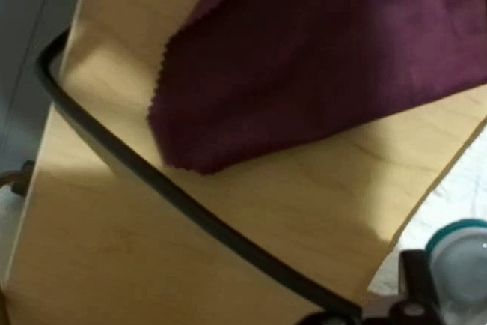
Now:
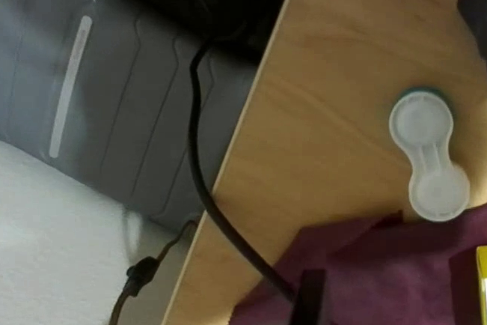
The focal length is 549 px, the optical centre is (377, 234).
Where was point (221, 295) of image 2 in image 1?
[142, 32]
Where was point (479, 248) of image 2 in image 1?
out of view
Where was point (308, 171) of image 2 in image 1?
out of view
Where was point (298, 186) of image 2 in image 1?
out of view
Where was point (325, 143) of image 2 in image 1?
out of view
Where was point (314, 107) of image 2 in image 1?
out of view
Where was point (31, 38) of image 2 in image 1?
out of view
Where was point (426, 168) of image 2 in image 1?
out of view
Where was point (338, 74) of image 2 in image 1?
out of view
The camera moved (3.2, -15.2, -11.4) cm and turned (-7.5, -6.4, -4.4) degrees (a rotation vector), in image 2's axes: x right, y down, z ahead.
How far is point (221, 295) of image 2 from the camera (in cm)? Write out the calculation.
In image 1: (142, 32)
Lens distortion: small
Without the rotation = (142, 32) rotated by (7.5, 6.4, 4.4) degrees = (219, -60)
Disparity in y = -60 - 295 = -355 px
Pixels from centre = -60 - 234 = -294 px
Depth = (focal length * move down - pixels from centre * move ahead) / disparity = (549 * (-15.2) - (-294) * (-11.4)) / (-355) = (-8344.8 - 3351.6) / (-355) = -11696.4 / (-355) = 32.9 cm
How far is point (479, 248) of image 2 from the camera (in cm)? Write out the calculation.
In image 1: out of view, so can't triangulate
Depth: about 28.7 cm
